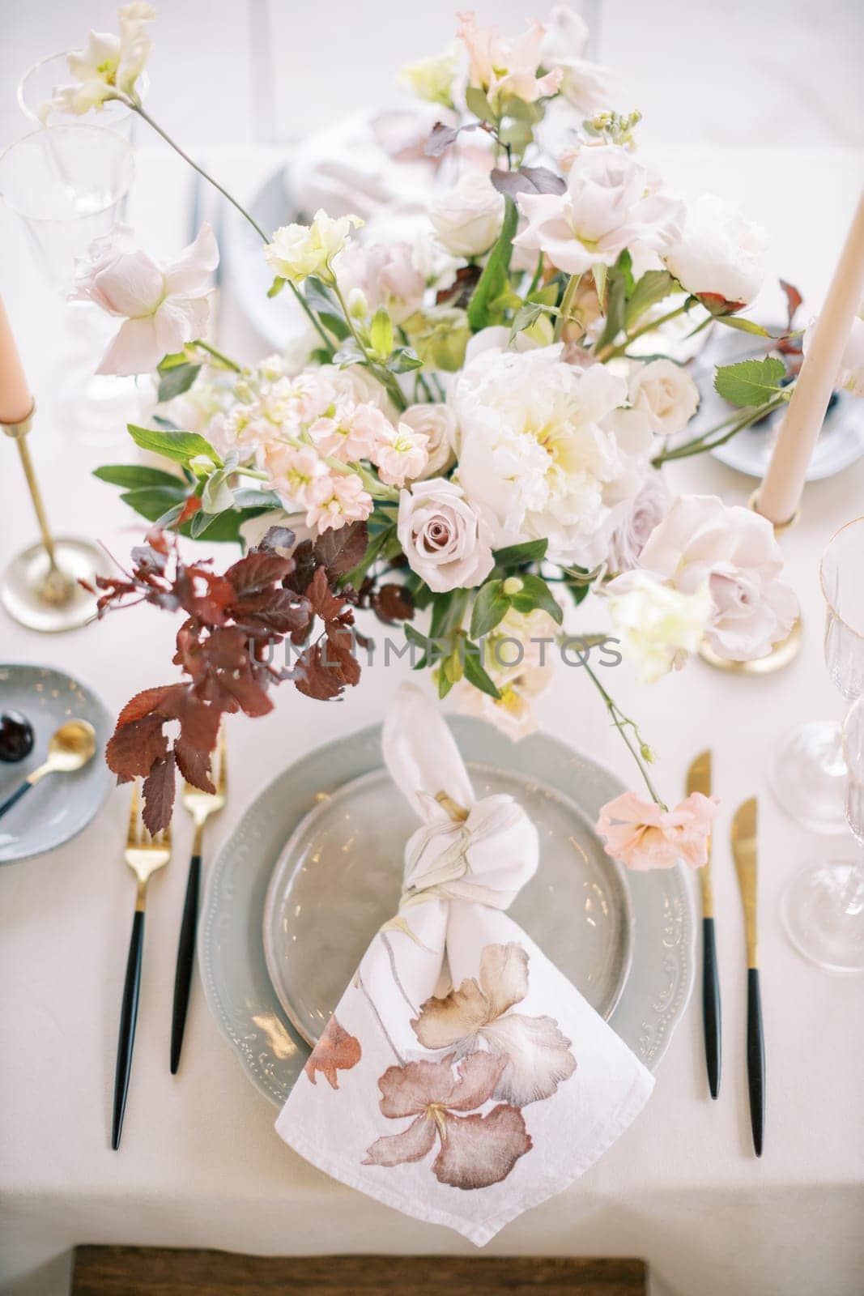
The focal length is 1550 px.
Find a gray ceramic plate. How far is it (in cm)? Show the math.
Location: (358, 760)
Edge pixels: (202, 911), (688, 892)
Size in pixels = √((688 − 202)² + (911 − 892)²) = 486 px
Physical size ≈ 26.8 cm
Depth = focal length × physical size ÷ size in pixels = 1550 × 26.8 ÷ 486 = 85.5 cm
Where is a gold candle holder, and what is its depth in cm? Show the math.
Location: (780, 647)
Edge pixels: (754, 674), (799, 505)
Size in pixels = √((799 − 754)² + (674 − 505)²) = 175 px
Physical size ≈ 10.9 cm
Depth = focal length × physical size ÷ size in pixels = 1550 × 10.9 ÷ 175 = 96.5 cm
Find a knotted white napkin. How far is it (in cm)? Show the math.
Location: (459, 1024)
Edge pixels: (416, 690), (474, 1242)
Size in pixels = √((474 − 416)² + (1242 − 690)²) = 555 px
Physical size ≈ 27.9 cm
Depth = focal length × physical size ÷ size in pixels = 1550 × 27.9 ÷ 555 = 77.9 cm
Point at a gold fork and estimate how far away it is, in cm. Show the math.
Location: (142, 868)
Edge pixels: (117, 1148), (138, 786)
Size in pixels = √((138 − 117)² + (1148 − 786)²) = 363 px
Physical size ≈ 20.6 cm
Depth = focal length × physical size ÷ size in pixels = 1550 × 20.6 ÷ 363 = 88.0 cm
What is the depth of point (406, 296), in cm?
83.8
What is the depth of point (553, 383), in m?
0.724
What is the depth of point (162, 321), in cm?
75.2
